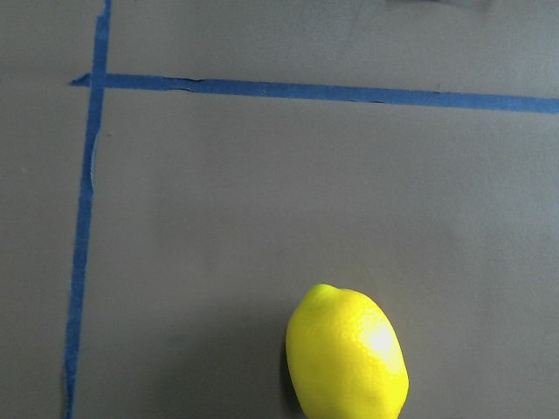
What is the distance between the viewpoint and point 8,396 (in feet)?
0.892

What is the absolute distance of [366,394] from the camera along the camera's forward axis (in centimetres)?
20.5

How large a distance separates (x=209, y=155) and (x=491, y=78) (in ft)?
0.642

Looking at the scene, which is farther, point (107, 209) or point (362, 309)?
point (107, 209)

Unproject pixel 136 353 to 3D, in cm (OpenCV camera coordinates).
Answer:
(-9.6, 9.7, 27.0)

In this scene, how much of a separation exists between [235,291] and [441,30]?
224mm

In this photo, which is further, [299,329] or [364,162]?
[364,162]

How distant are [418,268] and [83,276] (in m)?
0.225

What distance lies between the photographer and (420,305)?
0.266 m

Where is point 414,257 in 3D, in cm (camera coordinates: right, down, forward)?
(8.9, 3.2, 26.7)

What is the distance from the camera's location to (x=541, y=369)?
26.3cm

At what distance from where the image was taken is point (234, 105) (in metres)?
0.273

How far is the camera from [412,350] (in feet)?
0.871

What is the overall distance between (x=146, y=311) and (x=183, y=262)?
0.136ft

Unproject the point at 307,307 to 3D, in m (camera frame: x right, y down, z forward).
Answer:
(0.015, 0.056, 0.226)

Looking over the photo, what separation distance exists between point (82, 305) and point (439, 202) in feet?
0.818

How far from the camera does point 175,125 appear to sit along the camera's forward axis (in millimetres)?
274

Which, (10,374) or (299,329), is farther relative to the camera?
(10,374)

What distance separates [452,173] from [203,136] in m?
0.168

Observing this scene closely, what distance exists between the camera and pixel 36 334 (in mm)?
273

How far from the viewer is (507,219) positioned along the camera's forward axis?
0.875ft
